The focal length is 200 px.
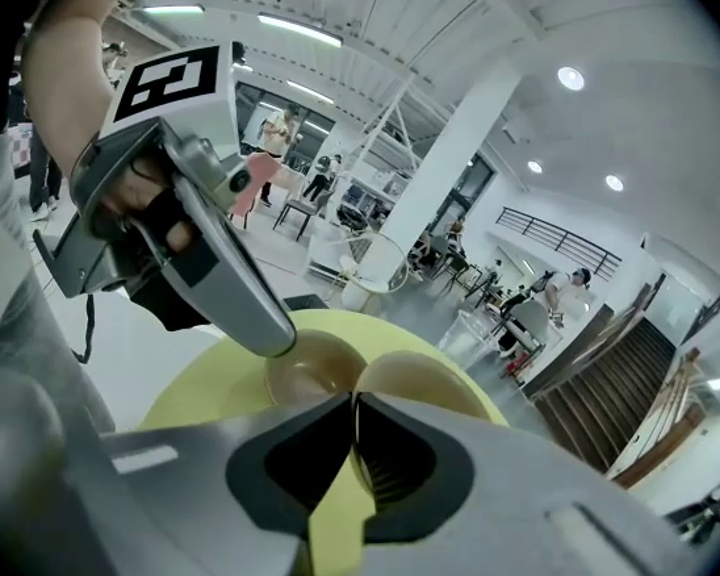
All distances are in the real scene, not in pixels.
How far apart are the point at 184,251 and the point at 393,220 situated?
161.6 centimetres

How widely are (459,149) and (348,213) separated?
1067mm

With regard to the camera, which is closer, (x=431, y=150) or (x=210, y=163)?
(x=210, y=163)

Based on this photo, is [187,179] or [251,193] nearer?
[187,179]

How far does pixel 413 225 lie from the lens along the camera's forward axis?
60.90 inches

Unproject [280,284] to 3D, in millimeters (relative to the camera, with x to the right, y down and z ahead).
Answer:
(-668, -30, 1599)

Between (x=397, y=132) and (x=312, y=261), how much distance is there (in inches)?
63.58

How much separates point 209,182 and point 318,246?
2.207m

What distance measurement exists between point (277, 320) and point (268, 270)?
69.66 inches

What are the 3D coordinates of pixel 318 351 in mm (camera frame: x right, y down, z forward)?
(-47, 73, 217)

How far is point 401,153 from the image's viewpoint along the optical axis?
1560mm

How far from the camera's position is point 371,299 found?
1719 mm

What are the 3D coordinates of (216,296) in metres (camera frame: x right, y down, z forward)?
(-0.069, 0.004, 0.083)

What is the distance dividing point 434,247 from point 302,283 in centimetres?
254.2

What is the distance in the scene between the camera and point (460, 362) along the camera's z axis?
31.1 centimetres

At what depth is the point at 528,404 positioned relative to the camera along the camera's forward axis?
4.966ft

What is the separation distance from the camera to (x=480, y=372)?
1.607 m

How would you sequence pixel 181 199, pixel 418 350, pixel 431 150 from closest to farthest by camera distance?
pixel 181 199 < pixel 418 350 < pixel 431 150

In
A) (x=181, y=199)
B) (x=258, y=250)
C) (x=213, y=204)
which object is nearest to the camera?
(x=181, y=199)

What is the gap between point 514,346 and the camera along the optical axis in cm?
210.3

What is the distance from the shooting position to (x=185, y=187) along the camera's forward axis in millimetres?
76

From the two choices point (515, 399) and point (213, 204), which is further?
point (515, 399)

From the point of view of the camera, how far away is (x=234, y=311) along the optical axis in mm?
88
